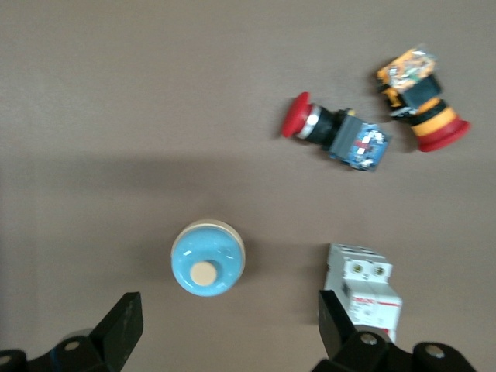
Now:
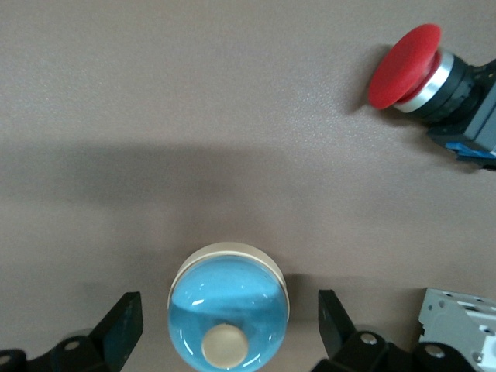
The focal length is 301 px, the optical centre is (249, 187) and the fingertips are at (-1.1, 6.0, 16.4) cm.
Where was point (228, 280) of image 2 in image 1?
[205, 240]
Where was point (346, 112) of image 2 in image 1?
[272, 138]
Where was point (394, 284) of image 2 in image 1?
[310, 241]
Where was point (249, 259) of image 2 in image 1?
[219, 228]
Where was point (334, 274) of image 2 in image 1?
[273, 237]
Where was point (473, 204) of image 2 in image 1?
[353, 190]
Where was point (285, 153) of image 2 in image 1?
[238, 164]
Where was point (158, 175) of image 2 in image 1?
[161, 180]
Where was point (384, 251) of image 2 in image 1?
[303, 221]
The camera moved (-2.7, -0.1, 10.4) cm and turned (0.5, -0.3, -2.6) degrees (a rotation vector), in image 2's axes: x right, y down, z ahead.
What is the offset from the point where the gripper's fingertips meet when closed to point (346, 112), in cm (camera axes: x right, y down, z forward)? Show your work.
Match in image 1: (272, 138)
Lens distortion: small
Without the rotation = (272, 138) rotated by (-0.5, 0.3, 2.6) degrees = (276, 142)
Parallax in x = 276 - 346 = -70 px
Pixels from centre = 276 - 249 = 27 px
Depth = (focal length × move right - pixels from centre × move ahead) / parallax = (301 × (-2.7) - 27 × 10.4) / (-70) = (-812.7 - 280.8) / (-70) = -1093.5 / (-70) = 15.6 cm
Right of the camera = (x - centre x) × depth / focal length = (346 - 249) × 15.6 / 301 = 5.0 cm
Down from the camera = (y - centre y) × depth / focal length = (112 - 187) × 15.6 / 301 = -3.9 cm
From the fingertips = (right, down, depth) - fingertips = (5.0, -3.9, 15.6) - (-1.1, 6.0, 16.4) = (6.1, -9.9, -0.8) cm
Between the fingers? no
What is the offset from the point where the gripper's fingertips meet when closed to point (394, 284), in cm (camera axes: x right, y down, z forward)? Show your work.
Match in image 1: (310, 241)
Lens distortion: small
Without the rotation = (310, 241) rotated by (-0.5, 0.3, 2.6) degrees = (309, 247)
Parallax in x = 309 - 394 = -85 px
Pixels from centre = 309 - 249 = 60 px
Depth = (focal length × move right - pixels from centre × move ahead) / parallax = (301 × (-2.7) - 60 × 10.4) / (-85) = (-812.7 - 624) / (-85) = -1436.7 / (-85) = 16.9 cm
Right of the camera = (x - centre x) × depth / focal length = (394 - 249) × 16.9 / 301 = 8.1 cm
Down from the camera = (y - centre y) × depth / focal length = (284 - 187) × 16.9 / 301 = 5.4 cm
From the fingertips = (right, down, depth) - fingertips = (8.1, 5.4, 16.9) - (-1.1, 6.0, 16.4) = (9.2, -0.6, 0.5) cm
Between the fingers? no
